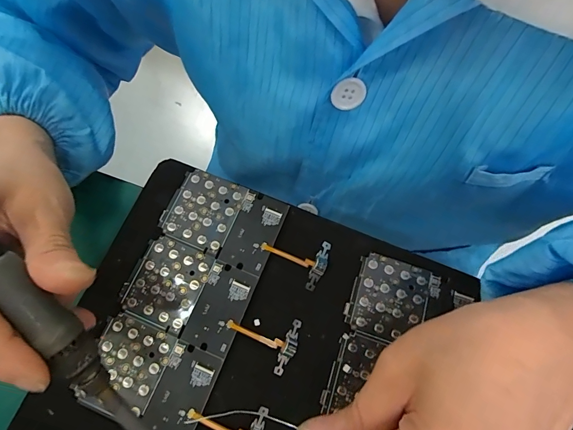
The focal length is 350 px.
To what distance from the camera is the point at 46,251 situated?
0.452 feet

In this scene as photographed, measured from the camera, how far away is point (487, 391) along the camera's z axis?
12.4 cm

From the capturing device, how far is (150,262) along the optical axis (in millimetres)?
232

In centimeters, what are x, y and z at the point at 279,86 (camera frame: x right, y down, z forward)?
(-0.5, -8.0, 22.1)

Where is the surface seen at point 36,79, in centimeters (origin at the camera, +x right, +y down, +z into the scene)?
(-15.4, -8.4, 20.7)

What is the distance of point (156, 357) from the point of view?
21.5 cm

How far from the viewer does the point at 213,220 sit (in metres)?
0.245

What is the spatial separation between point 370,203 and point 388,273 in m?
0.064

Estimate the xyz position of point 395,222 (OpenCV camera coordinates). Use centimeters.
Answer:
(9.1, 0.7, 30.1)

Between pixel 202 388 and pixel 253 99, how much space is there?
18.6cm

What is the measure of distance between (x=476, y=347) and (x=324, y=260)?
11.9 centimetres

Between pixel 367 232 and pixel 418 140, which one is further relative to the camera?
pixel 367 232

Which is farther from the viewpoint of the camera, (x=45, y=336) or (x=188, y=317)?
(x=188, y=317)

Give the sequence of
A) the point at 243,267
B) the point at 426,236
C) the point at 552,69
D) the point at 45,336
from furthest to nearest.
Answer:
the point at 426,236
the point at 243,267
the point at 552,69
the point at 45,336

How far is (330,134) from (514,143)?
10.1 centimetres

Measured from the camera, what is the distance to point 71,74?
9.73 inches

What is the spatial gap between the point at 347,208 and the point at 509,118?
0.472ft

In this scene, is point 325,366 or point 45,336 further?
point 325,366

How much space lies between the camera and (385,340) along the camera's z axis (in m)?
0.229

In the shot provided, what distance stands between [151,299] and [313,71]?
0.573 ft

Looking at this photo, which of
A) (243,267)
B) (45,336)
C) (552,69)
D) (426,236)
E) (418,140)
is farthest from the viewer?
(426,236)

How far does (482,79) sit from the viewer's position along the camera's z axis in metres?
0.175

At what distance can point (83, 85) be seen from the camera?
0.252m
